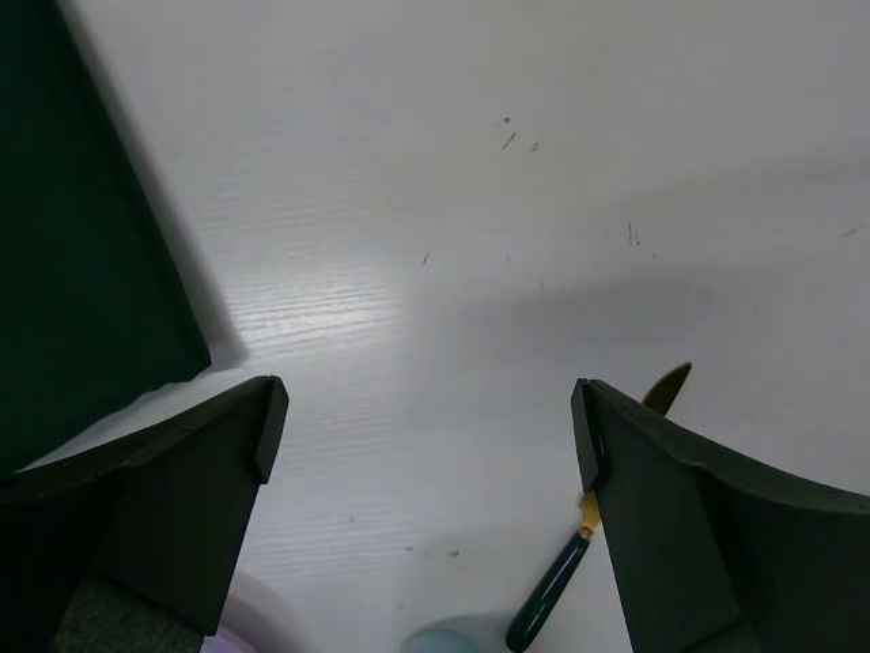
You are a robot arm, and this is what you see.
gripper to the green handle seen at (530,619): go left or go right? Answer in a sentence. Relative to the end effector, the green handle seen at (530,619) falls on the right.
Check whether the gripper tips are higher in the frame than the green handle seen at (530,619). Yes.
